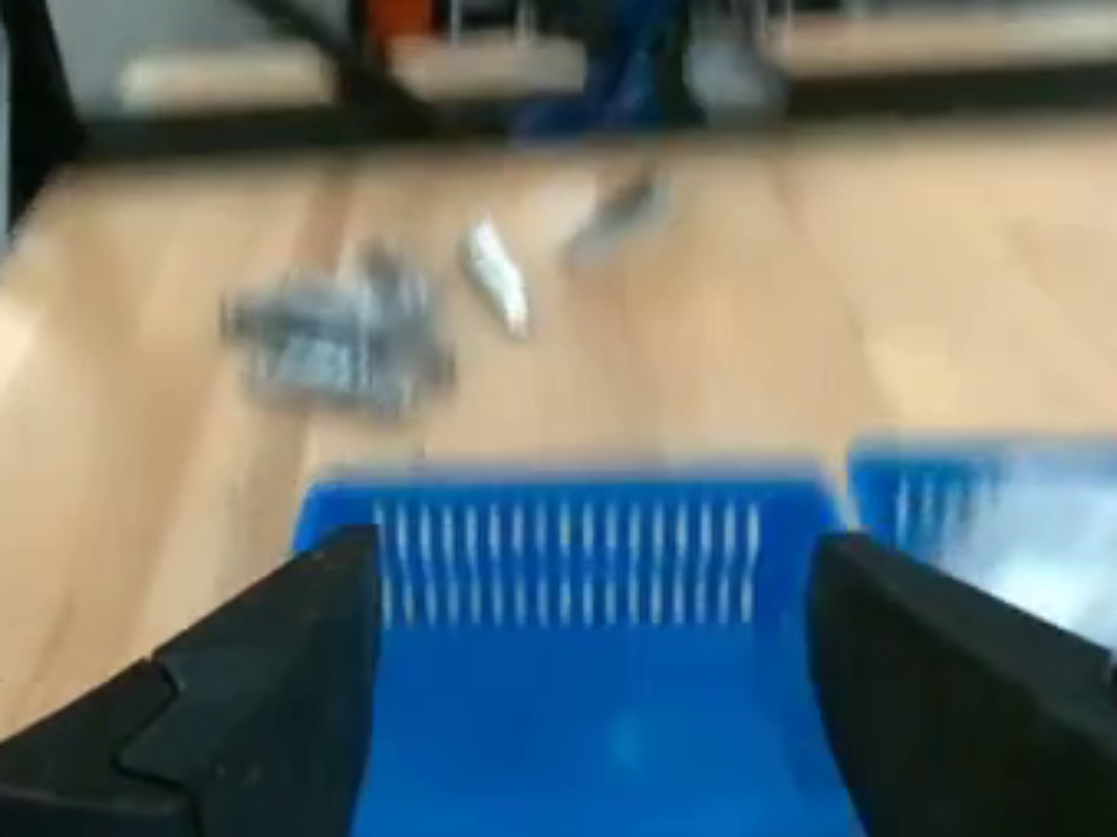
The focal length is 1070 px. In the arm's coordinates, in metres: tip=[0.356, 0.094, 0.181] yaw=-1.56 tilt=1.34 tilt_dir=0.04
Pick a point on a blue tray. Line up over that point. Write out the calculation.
Blue tray: pixel (558, 594)
Spot straight below the gripper: below the image
Error right in the image ~ -0.004 m
Error up in the image ~ 0.159 m
Image right, in the arm's axes = (cos(yaw), sin(yaw)) = (cos(-1.56), sin(-1.56)) = (0.011, -1.000)
Image up, in the arm's axes = (-sin(yaw), cos(yaw)) = (1.000, 0.011)
Move = error right * image right + error up * image up = -0.004 * (0.011, -1.000) + 0.159 * (1.000, 0.011) = (0.159, 0.006) m
Goal = tip + move = (0.356, 0.094) + (0.159, 0.006) = (0.515, 0.100) m
Length of the move = sqrt(0.159**2 + 0.006**2) = 0.159 m
Lined up before moving (within 0.02 m)? 0.159 >= 0.02, so no
